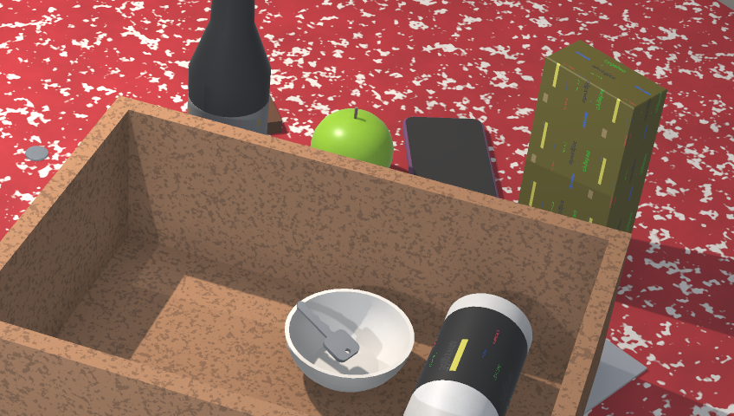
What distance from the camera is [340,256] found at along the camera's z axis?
1.18 meters

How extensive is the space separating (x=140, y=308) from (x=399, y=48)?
42.6cm

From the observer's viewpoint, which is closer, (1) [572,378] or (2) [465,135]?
(1) [572,378]

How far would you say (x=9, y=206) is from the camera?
125.8 centimetres

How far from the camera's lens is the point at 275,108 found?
1372 mm

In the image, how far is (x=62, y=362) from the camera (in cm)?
96.6

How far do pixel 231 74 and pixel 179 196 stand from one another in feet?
0.34

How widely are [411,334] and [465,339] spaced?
0.169 ft

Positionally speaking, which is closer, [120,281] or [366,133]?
[120,281]

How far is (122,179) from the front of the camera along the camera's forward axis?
1.19 meters

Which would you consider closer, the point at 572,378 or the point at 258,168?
the point at 572,378

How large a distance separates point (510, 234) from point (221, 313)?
22.0 cm

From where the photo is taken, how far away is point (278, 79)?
1.43m

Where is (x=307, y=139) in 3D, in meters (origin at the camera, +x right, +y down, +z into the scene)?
(-0.050, -0.057, 1.362)

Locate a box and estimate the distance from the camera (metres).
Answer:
[591, 138], 1.175 metres

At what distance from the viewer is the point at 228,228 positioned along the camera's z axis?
3.939ft

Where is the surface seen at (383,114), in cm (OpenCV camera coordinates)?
(1.4, -8.0, 140.1)

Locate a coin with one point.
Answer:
(36, 153)

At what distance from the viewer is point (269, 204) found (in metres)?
1.18
